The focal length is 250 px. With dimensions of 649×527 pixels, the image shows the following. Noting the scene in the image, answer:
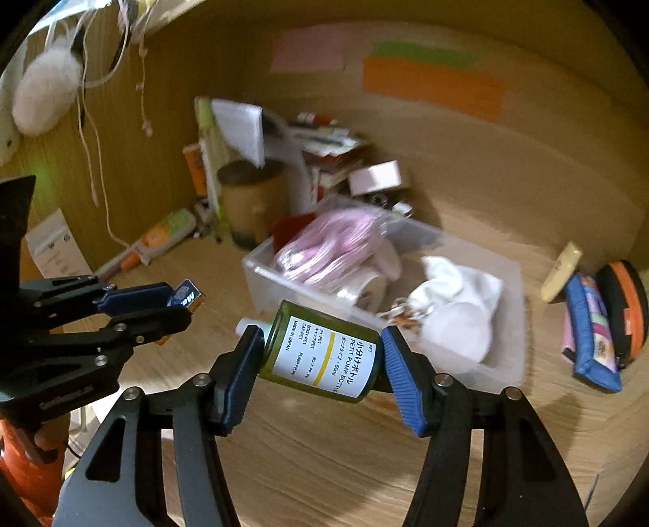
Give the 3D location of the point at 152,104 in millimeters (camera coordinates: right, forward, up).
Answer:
(-260, 258, 257)

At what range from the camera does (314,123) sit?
350 millimetres

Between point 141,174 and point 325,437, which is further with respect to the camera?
point 141,174

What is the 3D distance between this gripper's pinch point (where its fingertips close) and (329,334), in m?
0.027

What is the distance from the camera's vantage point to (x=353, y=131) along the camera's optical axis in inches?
13.91

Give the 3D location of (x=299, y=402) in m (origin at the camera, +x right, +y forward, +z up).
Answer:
(-0.018, 0.196, -0.115)

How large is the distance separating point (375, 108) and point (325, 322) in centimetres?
34.4

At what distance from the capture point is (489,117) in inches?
9.09

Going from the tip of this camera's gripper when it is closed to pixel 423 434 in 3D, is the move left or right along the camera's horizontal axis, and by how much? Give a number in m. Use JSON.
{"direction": "right", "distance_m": 0.029}

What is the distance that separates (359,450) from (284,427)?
0.065 meters

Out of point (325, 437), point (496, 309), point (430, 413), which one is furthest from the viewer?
point (496, 309)

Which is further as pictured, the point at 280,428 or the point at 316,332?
the point at 280,428

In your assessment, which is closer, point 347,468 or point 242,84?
point 347,468

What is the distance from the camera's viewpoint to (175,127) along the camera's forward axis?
1.036 feet

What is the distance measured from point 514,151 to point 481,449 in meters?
0.357

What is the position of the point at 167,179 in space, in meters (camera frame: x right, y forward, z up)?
(-0.258, 0.348, 0.154)

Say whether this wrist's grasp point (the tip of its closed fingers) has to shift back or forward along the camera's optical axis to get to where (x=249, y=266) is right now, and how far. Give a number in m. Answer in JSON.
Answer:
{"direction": "forward", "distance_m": 0.086}

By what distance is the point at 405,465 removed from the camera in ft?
0.490

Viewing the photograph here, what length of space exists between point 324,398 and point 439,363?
102mm

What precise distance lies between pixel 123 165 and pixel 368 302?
1.287ft

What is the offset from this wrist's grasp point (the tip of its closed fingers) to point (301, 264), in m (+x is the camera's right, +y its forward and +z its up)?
(-0.017, 0.080, 0.042)

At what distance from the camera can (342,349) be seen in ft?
0.334

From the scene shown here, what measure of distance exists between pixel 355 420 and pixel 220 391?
0.514 feet

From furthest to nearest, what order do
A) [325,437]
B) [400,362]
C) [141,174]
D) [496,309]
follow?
[141,174]
[496,309]
[325,437]
[400,362]

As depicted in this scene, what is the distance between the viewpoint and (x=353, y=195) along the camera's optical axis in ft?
1.115

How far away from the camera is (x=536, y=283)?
300 millimetres

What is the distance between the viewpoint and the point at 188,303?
0.145 meters
